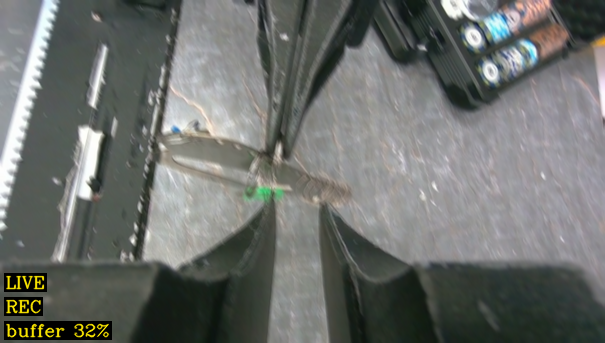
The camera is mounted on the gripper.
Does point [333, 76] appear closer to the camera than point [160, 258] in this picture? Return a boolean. False
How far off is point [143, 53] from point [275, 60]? 283 millimetres.
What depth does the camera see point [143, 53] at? 343 millimetres.
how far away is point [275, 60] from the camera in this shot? 130 millimetres.
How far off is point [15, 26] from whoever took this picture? 312 millimetres.
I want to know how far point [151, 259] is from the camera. 312 millimetres.
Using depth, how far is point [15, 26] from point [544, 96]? 720 millimetres.
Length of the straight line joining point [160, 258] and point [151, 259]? 9 millimetres.
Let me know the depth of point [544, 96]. 506 millimetres.
